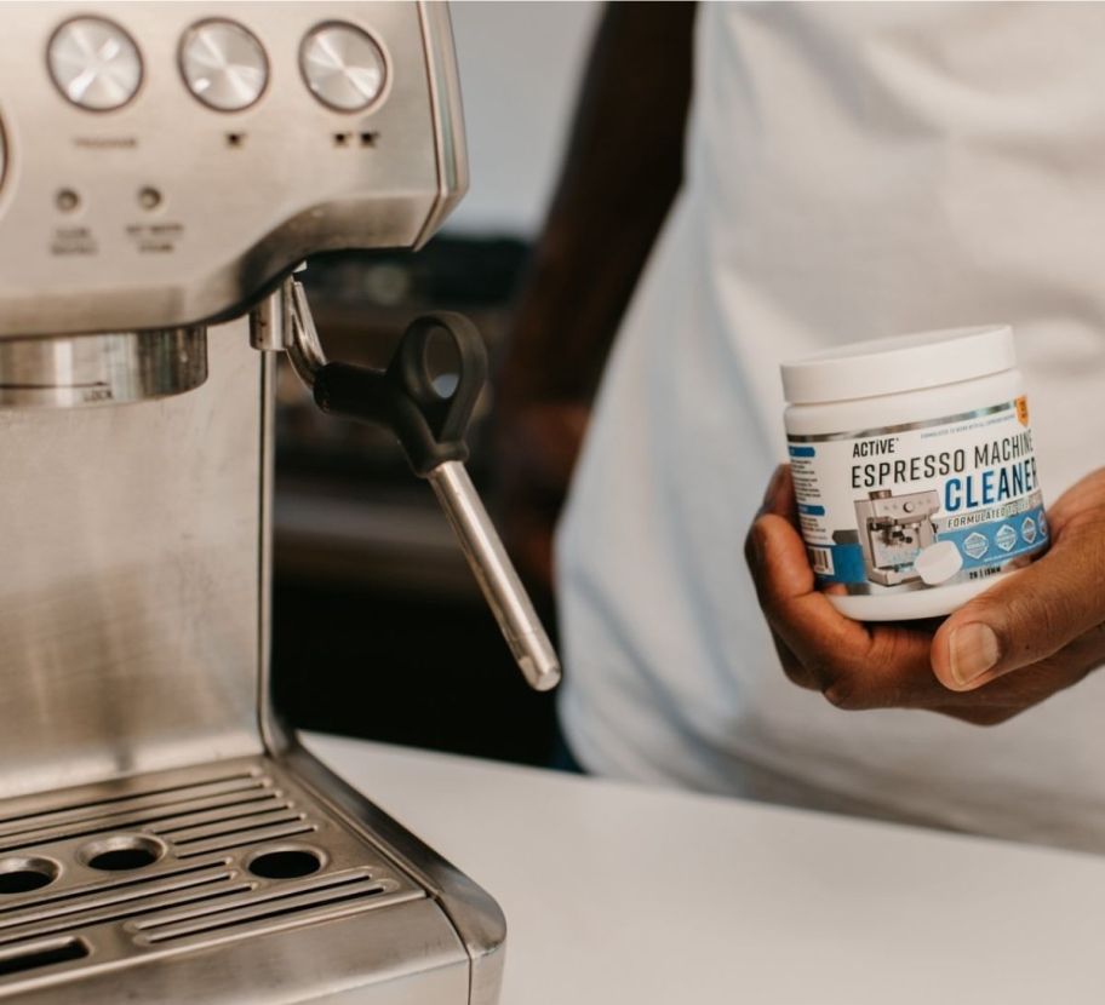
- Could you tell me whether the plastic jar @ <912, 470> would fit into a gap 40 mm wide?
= No.
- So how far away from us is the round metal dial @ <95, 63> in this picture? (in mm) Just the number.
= 582
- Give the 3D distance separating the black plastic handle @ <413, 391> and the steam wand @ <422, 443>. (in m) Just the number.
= 0.015
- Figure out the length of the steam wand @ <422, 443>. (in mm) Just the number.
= 136
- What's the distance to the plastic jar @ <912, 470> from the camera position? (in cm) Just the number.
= 66.7
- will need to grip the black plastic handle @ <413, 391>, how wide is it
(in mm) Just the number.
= 46
